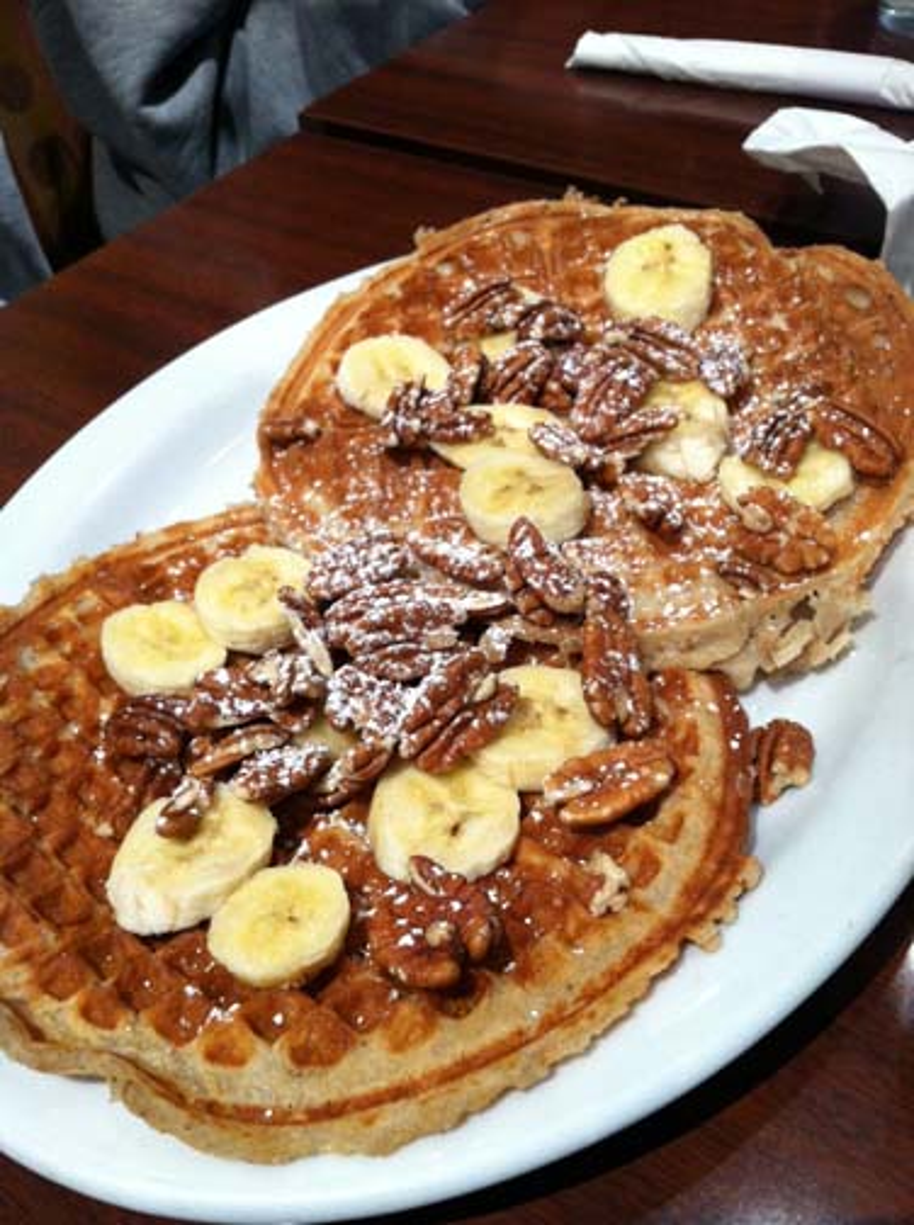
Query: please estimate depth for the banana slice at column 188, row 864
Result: About 338 millimeters.
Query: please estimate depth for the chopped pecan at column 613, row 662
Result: About 361 millimeters.
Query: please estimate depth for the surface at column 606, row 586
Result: About 377 millimeters.
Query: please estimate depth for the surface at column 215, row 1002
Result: About 331 millimeters.
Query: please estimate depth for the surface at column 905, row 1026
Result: About 324 millimeters.
